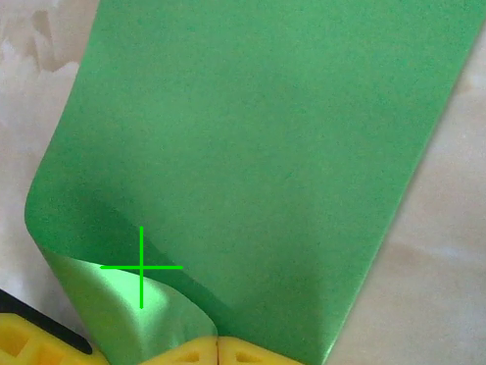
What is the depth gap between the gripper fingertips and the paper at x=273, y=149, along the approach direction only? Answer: Around 15mm.
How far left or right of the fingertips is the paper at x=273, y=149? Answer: Right by 13mm.
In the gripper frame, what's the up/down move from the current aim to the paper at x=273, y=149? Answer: Up by 48mm.
